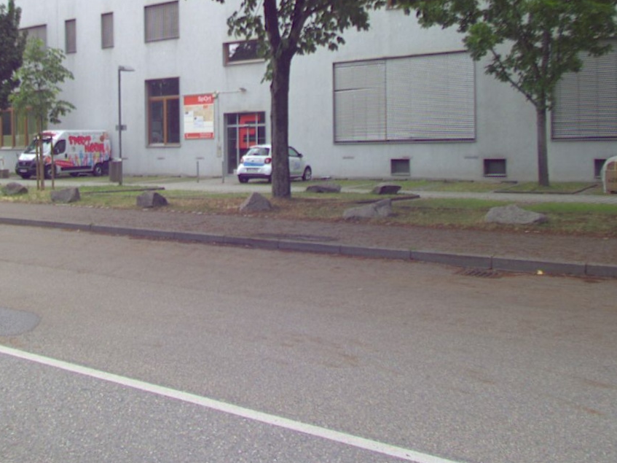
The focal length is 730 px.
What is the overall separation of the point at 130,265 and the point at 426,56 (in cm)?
2312

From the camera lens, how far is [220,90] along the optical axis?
34.6 m

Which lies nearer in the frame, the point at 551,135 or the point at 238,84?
the point at 551,135

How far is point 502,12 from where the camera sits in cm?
2473

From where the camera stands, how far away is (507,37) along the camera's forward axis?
2352cm

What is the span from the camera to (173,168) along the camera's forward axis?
3631 cm

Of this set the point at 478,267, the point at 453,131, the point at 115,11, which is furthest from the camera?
the point at 115,11

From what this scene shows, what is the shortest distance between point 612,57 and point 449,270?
68.4 feet

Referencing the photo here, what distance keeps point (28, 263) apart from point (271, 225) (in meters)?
4.69

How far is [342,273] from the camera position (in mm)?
9122

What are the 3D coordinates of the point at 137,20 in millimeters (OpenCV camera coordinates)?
(-8855, -10732, 36568)

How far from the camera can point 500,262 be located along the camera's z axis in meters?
9.70

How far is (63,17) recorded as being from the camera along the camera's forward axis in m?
39.1

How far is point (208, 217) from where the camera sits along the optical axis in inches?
562

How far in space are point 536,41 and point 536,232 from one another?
1513cm

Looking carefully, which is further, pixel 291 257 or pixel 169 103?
pixel 169 103

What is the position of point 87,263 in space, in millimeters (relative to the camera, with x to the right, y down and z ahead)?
(-2888, 448, 9331)

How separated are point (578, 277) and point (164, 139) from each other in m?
29.8

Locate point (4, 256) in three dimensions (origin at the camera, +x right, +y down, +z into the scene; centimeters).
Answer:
(-432, 40, 990)

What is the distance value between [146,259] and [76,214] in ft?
18.7

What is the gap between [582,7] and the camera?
2285cm

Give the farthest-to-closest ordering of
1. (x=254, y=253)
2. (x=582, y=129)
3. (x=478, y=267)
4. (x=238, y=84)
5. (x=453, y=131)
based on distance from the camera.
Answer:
(x=238, y=84) > (x=453, y=131) > (x=582, y=129) > (x=254, y=253) > (x=478, y=267)

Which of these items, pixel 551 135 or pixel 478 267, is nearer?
pixel 478 267
